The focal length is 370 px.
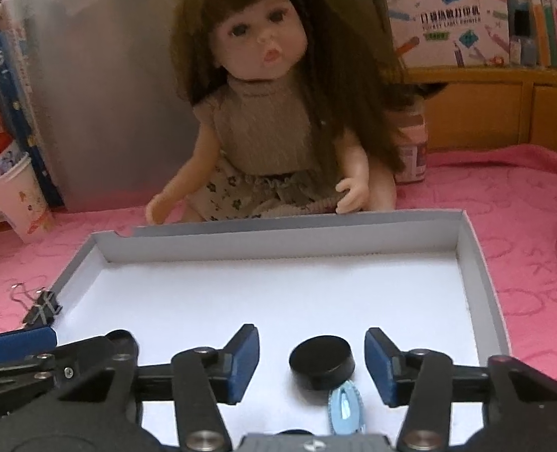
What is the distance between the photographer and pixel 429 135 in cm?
33.0

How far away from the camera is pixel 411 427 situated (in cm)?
5.7

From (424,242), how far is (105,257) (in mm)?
265

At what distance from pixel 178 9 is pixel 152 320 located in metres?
0.22

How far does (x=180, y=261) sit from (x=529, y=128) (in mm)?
349

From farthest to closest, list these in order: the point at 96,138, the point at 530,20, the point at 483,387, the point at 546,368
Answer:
the point at 96,138
the point at 530,20
the point at 546,368
the point at 483,387

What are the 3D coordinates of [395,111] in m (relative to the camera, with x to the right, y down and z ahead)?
(0.091, -0.091, 0.276)

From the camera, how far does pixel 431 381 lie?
0.246ft

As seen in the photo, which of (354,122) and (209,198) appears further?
(209,198)

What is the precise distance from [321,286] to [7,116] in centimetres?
43.0

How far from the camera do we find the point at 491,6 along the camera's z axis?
258 mm

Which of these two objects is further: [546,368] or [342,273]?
[342,273]

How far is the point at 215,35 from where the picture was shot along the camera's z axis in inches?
9.19

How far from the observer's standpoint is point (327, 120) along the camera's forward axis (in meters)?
0.27

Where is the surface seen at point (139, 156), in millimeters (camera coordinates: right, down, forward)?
(-158, -79, 400)

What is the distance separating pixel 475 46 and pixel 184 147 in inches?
12.12

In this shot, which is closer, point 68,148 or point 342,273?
point 342,273

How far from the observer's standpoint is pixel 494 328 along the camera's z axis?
0.508 ft

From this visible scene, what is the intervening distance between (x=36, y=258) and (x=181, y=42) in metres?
0.29

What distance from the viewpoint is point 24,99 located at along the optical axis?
372 mm

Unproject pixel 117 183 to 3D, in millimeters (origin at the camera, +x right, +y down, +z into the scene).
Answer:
(-193, -52, 418)

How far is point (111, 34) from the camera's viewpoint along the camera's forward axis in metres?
0.34

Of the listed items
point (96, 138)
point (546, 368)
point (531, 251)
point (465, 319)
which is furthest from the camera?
point (96, 138)
